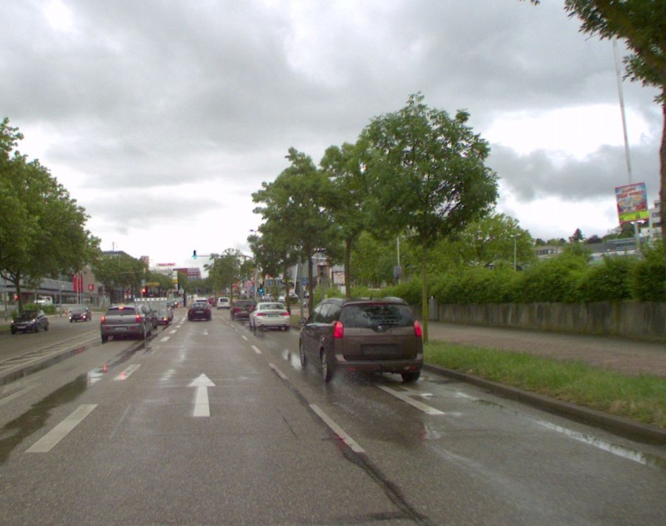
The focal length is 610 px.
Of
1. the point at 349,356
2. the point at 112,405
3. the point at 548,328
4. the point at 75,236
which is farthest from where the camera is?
the point at 75,236

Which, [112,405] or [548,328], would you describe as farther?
[548,328]

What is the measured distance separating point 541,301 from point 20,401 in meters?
18.4

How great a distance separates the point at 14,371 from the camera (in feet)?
43.3

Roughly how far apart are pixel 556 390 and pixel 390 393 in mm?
2349

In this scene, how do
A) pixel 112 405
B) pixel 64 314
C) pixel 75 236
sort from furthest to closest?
pixel 64 314
pixel 75 236
pixel 112 405

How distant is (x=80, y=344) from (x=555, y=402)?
17.9 m

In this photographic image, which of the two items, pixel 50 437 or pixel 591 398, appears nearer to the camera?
pixel 50 437

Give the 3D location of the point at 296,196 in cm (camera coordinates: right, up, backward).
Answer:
(-177, 276, -2615)

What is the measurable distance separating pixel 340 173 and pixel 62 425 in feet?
67.4

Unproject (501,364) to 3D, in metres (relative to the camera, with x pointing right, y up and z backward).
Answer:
(2.90, -1.86, -11.97)

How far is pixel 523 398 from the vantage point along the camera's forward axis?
32.6ft

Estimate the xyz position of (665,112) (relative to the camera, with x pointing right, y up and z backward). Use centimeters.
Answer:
(371, 169, -825)

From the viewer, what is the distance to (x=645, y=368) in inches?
366

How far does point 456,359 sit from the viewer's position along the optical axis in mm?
13329

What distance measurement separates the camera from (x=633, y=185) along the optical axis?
62.3 feet

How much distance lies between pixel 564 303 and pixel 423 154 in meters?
7.54

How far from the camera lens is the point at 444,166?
16.3 metres

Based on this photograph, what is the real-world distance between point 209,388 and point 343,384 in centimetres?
234

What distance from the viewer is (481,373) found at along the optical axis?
12010mm

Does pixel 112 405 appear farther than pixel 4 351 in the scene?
No

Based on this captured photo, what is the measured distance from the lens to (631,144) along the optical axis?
62.7 feet

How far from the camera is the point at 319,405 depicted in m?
9.02
